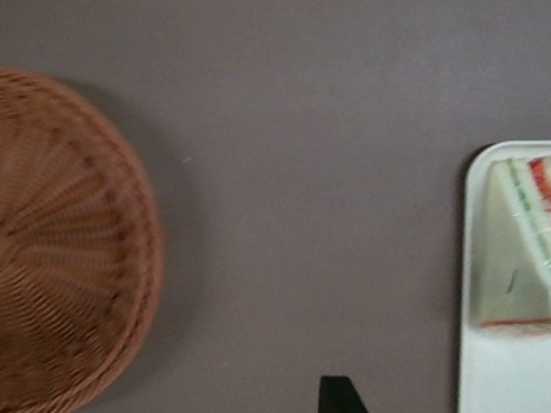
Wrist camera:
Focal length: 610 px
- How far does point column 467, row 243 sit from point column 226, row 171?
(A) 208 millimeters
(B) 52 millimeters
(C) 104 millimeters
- A
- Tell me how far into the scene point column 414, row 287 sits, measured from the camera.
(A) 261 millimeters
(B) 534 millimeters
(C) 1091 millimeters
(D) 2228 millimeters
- B
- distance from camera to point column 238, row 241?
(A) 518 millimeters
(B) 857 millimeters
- A
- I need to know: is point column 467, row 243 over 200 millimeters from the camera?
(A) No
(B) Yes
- B
